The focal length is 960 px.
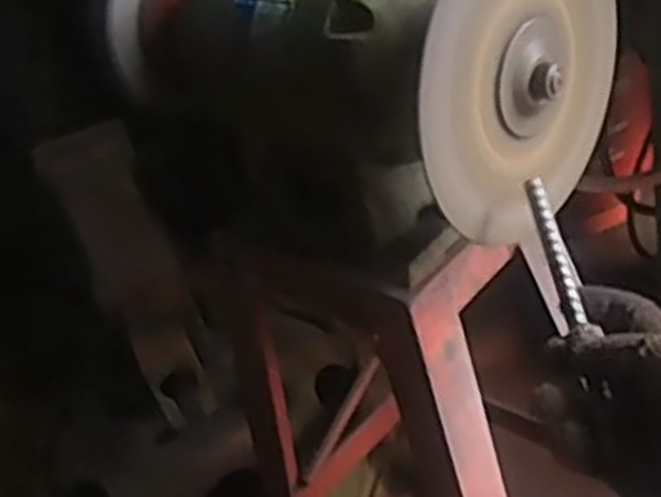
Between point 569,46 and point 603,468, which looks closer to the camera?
point 603,468

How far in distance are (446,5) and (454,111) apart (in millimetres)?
63

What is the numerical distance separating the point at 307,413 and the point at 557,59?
766mm

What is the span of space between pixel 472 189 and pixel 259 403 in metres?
0.421

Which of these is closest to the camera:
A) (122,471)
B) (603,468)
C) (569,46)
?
(603,468)

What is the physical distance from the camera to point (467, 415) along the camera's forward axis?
0.770 metres

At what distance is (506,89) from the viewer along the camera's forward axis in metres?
0.612

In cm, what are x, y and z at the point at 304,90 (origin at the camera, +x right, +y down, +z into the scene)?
(-1.8, -11.3, 69.8)

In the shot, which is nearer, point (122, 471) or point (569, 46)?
point (569, 46)

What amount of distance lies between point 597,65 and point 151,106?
1.236 ft

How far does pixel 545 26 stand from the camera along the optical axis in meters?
0.631

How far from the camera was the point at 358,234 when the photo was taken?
29.34 inches

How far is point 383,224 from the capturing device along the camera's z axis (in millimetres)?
748

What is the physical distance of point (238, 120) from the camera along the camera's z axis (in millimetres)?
776

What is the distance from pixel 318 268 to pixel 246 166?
0.103 m

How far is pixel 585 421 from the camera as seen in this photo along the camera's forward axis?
1.748ft

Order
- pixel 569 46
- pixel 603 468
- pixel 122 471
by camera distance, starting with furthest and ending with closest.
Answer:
pixel 122 471 → pixel 569 46 → pixel 603 468

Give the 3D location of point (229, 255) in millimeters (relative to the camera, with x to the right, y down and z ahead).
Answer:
(-88, 7, 857)

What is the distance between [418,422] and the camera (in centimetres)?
76.0

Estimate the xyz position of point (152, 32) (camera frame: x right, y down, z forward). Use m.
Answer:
(-0.143, -0.175, 0.808)

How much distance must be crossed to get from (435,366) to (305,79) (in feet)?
0.784

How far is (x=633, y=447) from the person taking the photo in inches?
19.85
